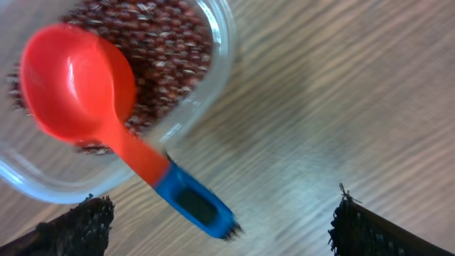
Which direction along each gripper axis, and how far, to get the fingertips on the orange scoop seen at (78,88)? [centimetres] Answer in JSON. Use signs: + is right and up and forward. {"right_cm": -9.1, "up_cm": 3.4, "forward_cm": 6.6}
